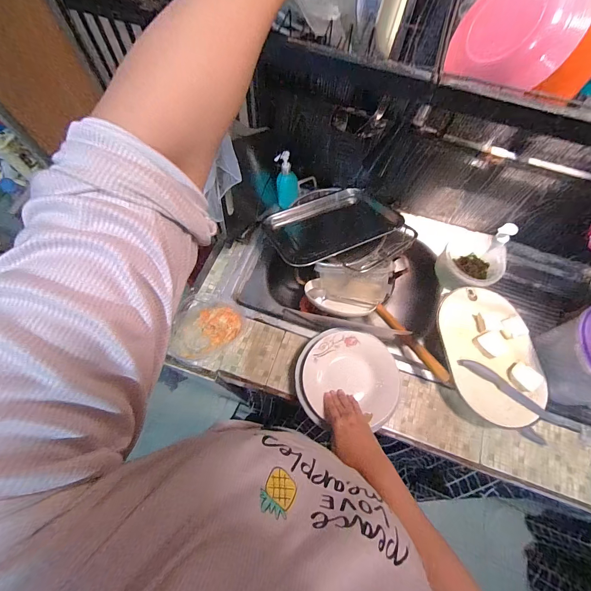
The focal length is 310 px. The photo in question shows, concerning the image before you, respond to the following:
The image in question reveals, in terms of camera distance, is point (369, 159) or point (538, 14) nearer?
point (538, 14)

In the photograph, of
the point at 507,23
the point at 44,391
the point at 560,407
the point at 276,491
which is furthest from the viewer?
the point at 560,407

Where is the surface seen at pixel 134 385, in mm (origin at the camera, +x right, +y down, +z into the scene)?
(-90, 50, 170)

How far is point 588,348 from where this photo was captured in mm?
594

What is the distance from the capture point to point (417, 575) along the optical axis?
26.7 centimetres

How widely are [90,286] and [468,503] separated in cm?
162.7

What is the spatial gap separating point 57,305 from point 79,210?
51 millimetres

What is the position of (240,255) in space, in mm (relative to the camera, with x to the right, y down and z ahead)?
(-148, -107, 823)

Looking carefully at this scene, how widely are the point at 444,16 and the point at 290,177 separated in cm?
44.6

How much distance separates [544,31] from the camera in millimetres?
286

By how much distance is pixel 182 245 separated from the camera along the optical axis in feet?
0.681

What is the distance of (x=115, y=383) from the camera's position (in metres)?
0.159

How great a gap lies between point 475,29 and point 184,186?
1.158 feet

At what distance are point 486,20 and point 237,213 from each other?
1.973 feet

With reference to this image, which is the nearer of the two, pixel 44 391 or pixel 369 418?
pixel 44 391

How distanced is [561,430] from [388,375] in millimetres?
419

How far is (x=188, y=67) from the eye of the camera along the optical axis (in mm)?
198

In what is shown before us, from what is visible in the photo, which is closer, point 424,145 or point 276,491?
point 276,491

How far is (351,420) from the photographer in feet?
1.849

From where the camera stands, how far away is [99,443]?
0.150m

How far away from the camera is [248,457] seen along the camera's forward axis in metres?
0.271

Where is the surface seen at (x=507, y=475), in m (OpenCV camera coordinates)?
(0.448, 0.381, 0.644)

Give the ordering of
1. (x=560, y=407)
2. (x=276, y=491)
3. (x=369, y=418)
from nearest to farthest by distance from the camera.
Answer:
(x=276, y=491) < (x=369, y=418) < (x=560, y=407)
